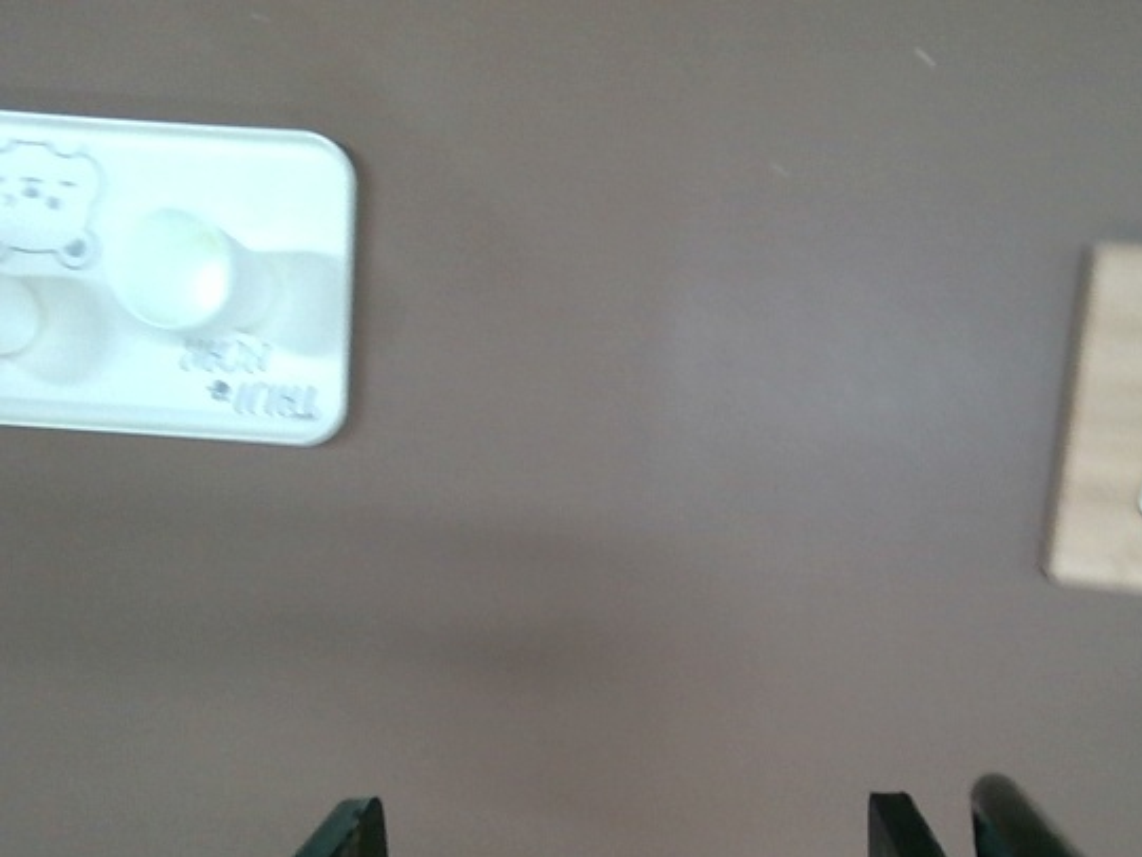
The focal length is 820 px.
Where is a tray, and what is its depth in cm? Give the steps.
Position in the image: (277, 404)
Edges: (163, 435), (183, 125)
Size in the image = sqrt((183 - 163)^2 + (435 - 125)^2) = 311 px
Real size: about 22.2 cm
Distance = focal length * real size / size in the image = 820 * 22.2 / 311 = 58.5 cm
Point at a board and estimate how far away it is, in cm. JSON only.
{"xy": [1098, 530], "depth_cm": 58.5}
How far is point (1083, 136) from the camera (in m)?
0.571
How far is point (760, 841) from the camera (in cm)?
61.9
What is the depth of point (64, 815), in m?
0.626
